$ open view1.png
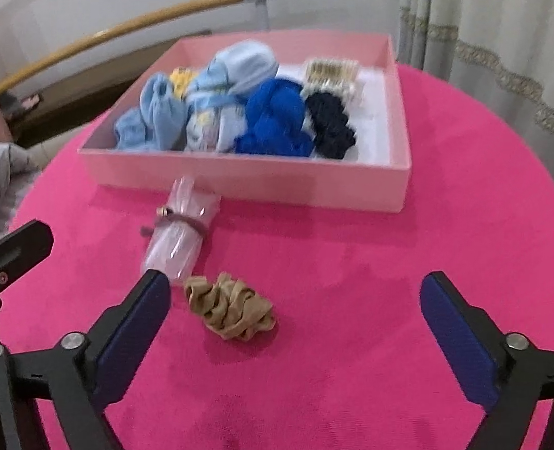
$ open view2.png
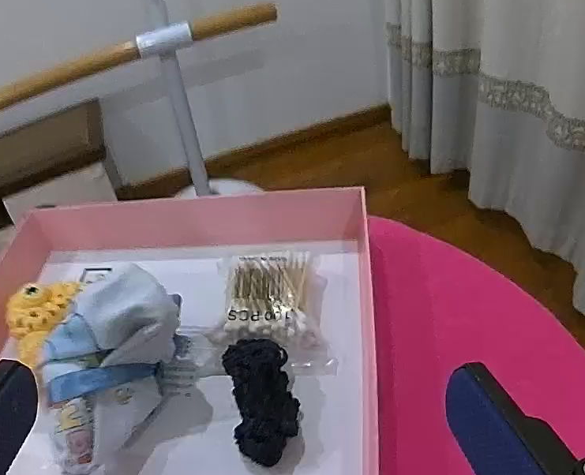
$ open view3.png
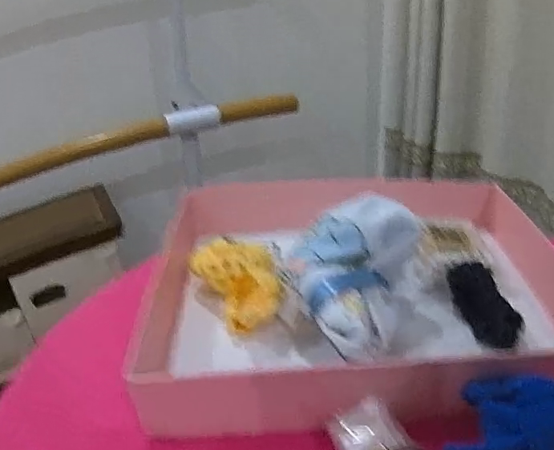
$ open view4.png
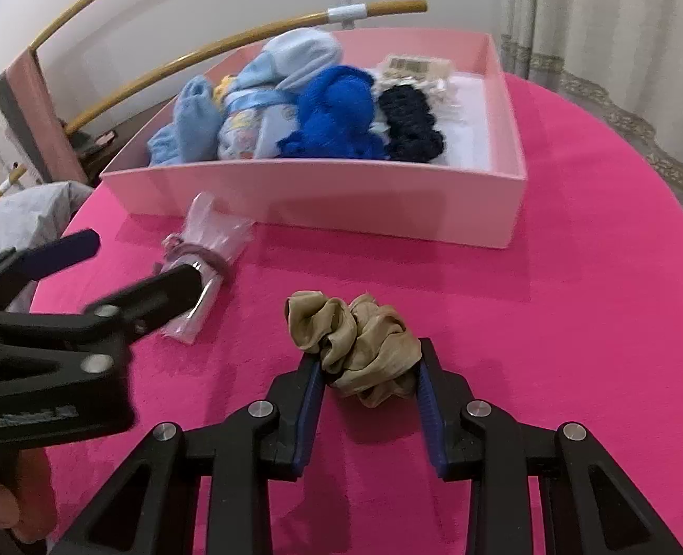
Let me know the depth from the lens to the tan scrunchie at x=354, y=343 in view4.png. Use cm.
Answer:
It's roughly 10.4 centimetres from the lens.
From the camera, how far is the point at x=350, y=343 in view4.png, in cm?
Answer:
Estimated at 10.2 centimetres.
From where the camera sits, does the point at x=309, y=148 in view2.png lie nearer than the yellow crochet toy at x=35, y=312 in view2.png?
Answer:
no
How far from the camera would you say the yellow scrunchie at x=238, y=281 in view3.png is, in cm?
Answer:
That's 37.5 centimetres.
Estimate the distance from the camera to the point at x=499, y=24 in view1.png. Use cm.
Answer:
The depth is 79.0 centimetres.
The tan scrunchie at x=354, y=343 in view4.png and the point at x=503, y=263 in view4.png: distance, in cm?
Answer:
They're about 9.3 centimetres apart.
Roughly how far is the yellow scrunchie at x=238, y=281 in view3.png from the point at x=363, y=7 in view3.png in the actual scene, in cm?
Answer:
Approximately 163.7 centimetres.
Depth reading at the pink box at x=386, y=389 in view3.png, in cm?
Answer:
Close to 27.2 centimetres.
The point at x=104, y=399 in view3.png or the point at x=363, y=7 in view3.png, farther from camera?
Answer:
That's the point at x=363, y=7 in view3.png.
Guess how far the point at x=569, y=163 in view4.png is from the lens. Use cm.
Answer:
I'd say 17.9 centimetres.
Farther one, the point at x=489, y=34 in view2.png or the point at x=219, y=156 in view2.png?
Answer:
Probably the point at x=219, y=156 in view2.png.
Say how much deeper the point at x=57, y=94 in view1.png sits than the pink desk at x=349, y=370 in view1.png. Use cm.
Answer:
101.6 centimetres.
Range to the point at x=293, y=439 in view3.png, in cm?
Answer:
I'd say 27.4 centimetres.
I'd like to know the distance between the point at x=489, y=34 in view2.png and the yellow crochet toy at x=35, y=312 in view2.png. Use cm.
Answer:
Somewhere around 117.6 centimetres.
